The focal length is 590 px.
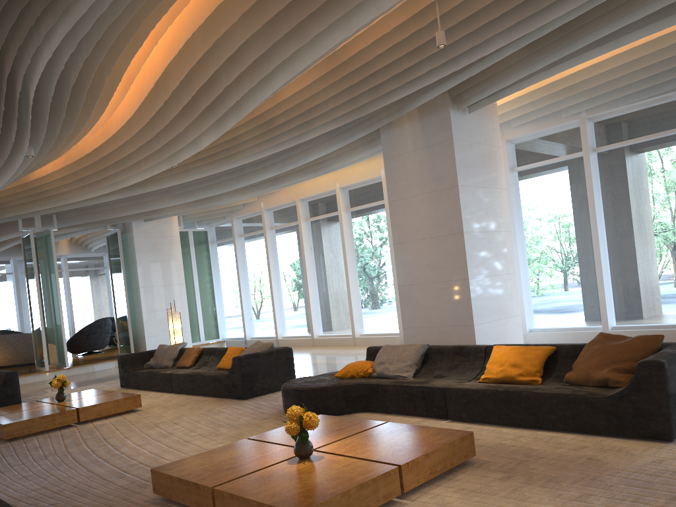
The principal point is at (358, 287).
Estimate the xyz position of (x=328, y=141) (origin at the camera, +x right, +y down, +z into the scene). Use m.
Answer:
(-0.47, -2.31, 9.27)

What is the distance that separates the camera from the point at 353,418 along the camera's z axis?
4.89 meters

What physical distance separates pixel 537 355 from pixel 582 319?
15.6 ft

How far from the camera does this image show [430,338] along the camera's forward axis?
8.32 meters

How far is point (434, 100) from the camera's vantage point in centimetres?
794

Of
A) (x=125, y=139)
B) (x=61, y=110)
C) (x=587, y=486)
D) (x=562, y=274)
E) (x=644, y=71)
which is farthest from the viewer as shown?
(x=562, y=274)

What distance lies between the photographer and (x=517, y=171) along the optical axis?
396 inches

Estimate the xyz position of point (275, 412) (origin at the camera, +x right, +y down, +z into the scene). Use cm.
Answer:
(-93, 141, 656)

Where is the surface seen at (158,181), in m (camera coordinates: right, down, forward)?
(-3.64, -1.94, 10.68)

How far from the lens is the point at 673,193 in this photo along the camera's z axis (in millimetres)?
8414

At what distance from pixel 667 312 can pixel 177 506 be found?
751 cm

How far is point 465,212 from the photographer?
25.8 ft

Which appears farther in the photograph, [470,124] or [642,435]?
[470,124]

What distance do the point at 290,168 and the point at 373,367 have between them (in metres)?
5.11

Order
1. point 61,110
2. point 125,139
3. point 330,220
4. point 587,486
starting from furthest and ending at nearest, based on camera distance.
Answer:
point 330,220 → point 125,139 → point 61,110 → point 587,486

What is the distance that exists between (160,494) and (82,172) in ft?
25.9

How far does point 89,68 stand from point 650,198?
760 cm

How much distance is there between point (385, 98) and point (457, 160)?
1.32m

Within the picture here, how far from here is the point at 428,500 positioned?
3495 mm

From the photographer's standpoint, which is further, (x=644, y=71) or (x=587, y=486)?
(x=644, y=71)

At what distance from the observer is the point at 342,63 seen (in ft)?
22.9

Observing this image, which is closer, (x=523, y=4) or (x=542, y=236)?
(x=523, y=4)

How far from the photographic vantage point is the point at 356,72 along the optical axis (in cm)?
699
